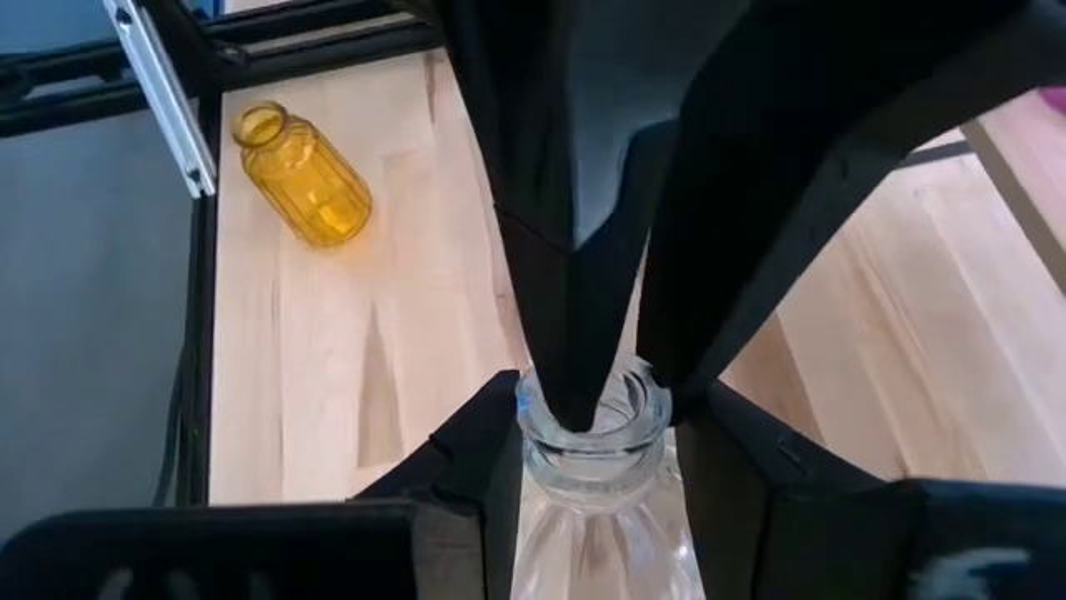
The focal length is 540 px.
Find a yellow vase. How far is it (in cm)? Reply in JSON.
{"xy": [308, 182], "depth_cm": 37.1}
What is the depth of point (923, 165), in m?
0.41
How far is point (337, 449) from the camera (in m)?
0.36
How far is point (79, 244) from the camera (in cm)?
43.0
